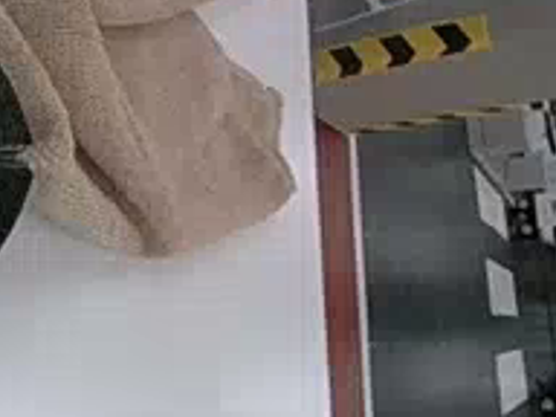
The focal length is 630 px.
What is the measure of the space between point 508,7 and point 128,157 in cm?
202.6

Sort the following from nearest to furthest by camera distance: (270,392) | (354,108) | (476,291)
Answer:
1. (270,392)
2. (354,108)
3. (476,291)

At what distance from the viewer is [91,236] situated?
1.046 feet

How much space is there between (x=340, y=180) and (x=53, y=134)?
9.331 ft

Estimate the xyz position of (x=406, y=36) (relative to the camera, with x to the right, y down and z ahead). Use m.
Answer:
(0.449, -0.607, 2.192)

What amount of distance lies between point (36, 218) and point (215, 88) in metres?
0.16

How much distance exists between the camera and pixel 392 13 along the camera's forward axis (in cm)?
220.5

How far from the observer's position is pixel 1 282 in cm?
27.6

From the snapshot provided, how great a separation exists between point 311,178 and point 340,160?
2563 mm

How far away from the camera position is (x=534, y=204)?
940.7 cm

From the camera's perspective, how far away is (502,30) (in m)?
2.06

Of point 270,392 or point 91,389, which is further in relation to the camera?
point 270,392

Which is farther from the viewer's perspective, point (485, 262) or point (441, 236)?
point (485, 262)

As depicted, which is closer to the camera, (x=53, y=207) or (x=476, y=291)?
(x=53, y=207)

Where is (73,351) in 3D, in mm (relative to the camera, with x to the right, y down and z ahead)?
(-100, 70, 308)

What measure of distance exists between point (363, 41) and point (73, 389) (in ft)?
6.92

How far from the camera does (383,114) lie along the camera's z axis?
2796 millimetres

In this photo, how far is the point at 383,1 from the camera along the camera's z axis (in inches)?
85.07

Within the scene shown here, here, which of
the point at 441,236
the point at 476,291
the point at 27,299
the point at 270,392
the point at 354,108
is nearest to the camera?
the point at 27,299

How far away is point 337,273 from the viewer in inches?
115.22

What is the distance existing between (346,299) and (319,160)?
652 millimetres

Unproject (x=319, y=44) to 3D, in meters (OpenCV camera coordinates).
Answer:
(0.154, -0.614, 2.324)

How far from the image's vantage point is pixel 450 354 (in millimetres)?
4656
